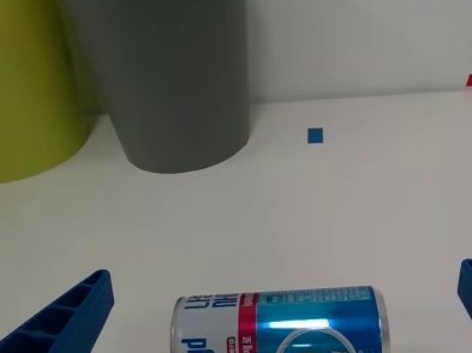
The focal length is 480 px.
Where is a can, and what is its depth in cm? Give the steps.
Position in the image: (280, 334)
Endpoints: (171, 341), (388, 329)
Size in the image = √((388 - 171)² + (341 - 329)²) = 217 px
Actual size ≈ 13.3 cm
Distance = focal length × actual size / size in the image = 480 × 13.3 / 217 = 29.4 cm
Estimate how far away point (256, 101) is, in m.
0.687
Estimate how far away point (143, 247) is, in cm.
42.6
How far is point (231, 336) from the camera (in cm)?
28.7
